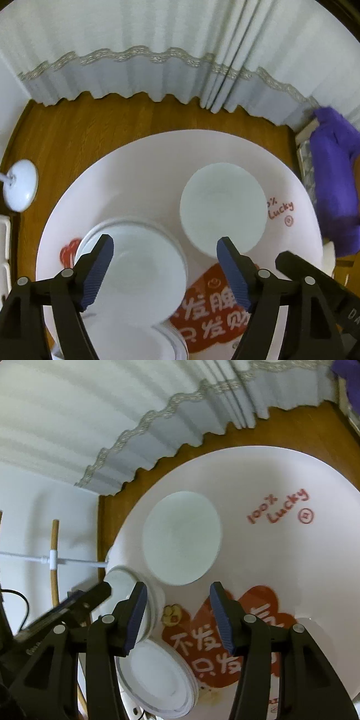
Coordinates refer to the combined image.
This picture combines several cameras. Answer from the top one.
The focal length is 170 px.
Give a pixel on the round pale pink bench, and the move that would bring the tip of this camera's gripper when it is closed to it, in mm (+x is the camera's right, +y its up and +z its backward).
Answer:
(136, 177), offset (-62, 50, -164)

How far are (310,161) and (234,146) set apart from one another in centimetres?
99.1

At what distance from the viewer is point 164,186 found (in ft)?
0.965

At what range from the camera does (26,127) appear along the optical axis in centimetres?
99.4

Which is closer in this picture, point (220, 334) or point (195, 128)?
point (220, 334)

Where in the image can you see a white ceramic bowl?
[222, 205]

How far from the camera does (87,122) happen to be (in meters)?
1.078

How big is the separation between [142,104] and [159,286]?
121.5 cm

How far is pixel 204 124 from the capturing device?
3.747 feet

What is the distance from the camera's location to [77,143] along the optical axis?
1023 mm

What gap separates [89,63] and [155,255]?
3.716ft

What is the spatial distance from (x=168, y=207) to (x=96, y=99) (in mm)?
1256

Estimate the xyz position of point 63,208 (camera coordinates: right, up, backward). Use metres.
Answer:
(-0.196, -0.045, -0.244)

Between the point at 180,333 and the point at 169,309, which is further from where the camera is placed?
the point at 180,333

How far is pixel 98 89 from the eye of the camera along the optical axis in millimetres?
1039

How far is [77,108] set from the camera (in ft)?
3.618

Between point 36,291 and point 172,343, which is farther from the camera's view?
point 172,343

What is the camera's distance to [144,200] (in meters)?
0.281

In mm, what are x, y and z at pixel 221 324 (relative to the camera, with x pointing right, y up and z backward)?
(83, -257, -229)
